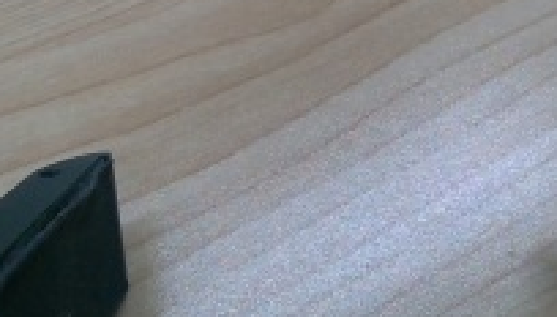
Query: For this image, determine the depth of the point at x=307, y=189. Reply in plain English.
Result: Looking through the camera, the point at x=307, y=189 is about 11.0 cm away.
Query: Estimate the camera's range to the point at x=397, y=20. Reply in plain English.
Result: The distance between the lens and the point at x=397, y=20 is 12.9 cm.
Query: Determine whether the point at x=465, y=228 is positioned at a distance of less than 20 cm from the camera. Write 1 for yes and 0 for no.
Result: 1
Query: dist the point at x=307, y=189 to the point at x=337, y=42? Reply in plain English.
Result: The straight-line distance between the point at x=307, y=189 and the point at x=337, y=42 is 3.5 cm.
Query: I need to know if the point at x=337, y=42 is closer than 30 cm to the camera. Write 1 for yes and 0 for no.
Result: 1
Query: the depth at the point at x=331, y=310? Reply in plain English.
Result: The distance from the camera to the point at x=331, y=310 comes out to 9.9 cm.
